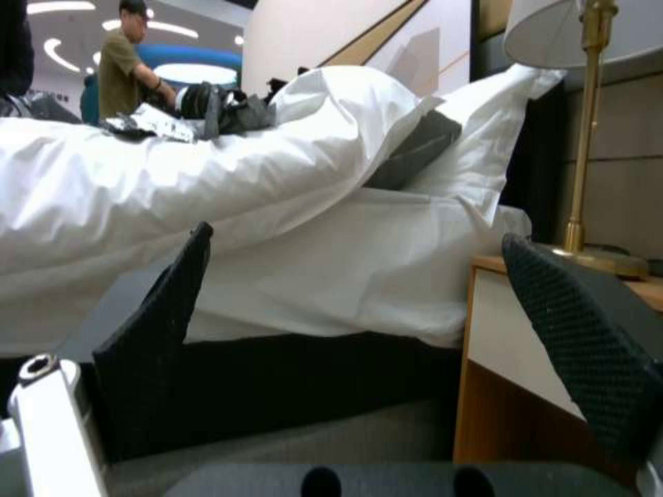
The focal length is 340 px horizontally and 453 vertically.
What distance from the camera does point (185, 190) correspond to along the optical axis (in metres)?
0.419

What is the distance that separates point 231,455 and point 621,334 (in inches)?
22.12

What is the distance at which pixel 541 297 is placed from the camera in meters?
0.099

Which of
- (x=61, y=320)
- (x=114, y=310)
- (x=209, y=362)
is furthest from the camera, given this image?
(x=209, y=362)

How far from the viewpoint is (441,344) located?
28.73 inches

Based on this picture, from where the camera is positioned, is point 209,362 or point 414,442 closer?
point 209,362

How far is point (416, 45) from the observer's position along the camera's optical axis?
125.8cm

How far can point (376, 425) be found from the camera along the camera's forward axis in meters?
0.696

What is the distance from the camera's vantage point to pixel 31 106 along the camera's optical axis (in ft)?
2.165

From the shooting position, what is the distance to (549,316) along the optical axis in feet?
0.315

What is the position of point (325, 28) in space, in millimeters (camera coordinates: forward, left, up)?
(2209, 32, 1084)

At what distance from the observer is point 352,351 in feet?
2.118

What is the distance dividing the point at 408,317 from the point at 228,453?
14.45 inches

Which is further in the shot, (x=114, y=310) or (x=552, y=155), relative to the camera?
(x=552, y=155)

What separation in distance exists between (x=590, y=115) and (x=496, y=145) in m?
0.204

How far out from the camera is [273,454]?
56.6cm

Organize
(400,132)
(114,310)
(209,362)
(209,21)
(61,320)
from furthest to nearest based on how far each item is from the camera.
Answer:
(209,21) → (400,132) → (209,362) → (61,320) → (114,310)

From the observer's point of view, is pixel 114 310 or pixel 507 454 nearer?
pixel 114 310

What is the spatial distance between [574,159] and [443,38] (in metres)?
0.519

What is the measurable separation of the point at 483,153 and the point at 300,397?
1.999 feet

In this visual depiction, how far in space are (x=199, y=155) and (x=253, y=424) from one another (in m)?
0.341

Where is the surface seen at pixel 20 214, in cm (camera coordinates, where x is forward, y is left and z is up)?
(36.6, 33.8, 2.8)

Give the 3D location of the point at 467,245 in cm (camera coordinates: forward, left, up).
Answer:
(72.1, -29.4, 0.5)
